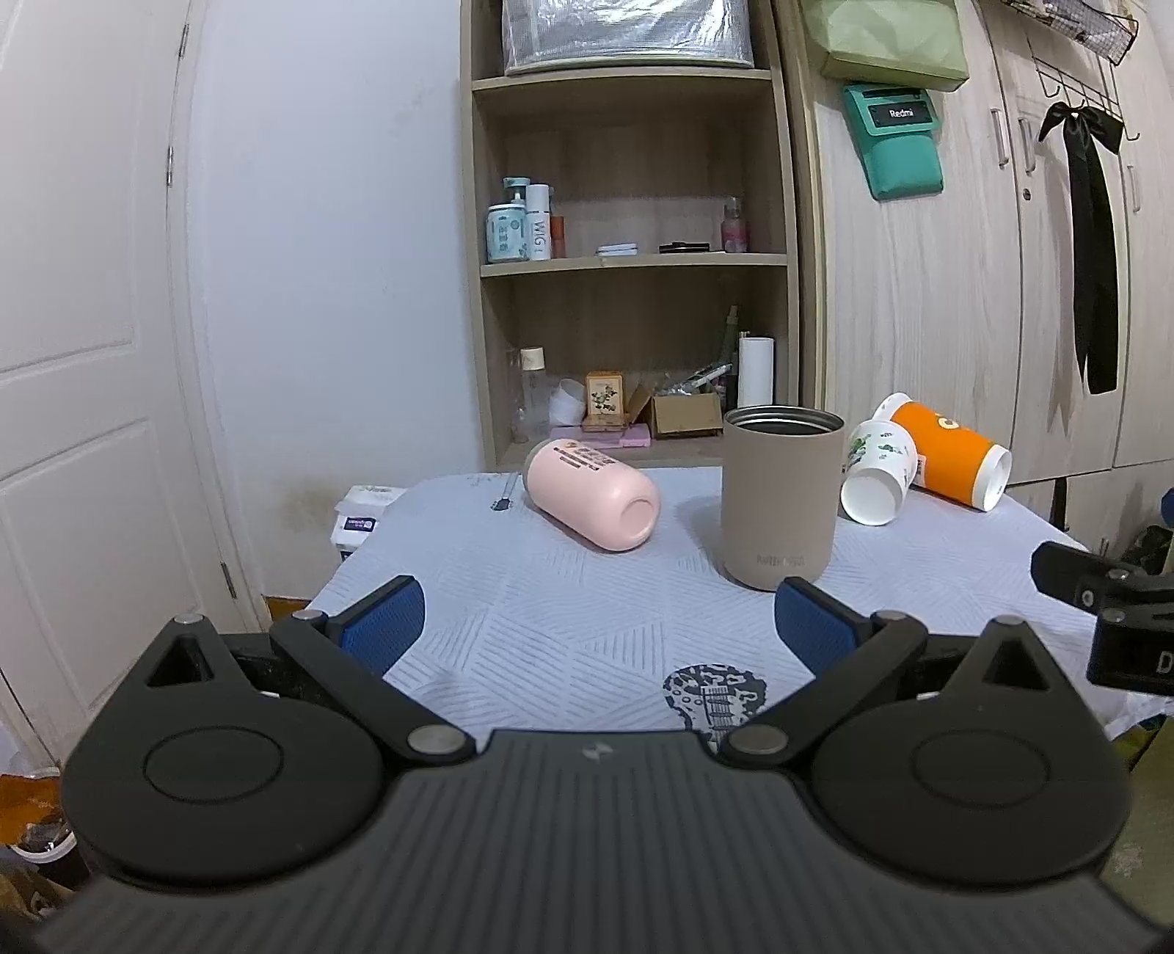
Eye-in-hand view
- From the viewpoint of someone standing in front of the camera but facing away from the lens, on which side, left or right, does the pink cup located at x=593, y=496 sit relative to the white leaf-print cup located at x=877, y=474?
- left
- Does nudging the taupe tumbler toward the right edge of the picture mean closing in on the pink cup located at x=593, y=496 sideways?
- no
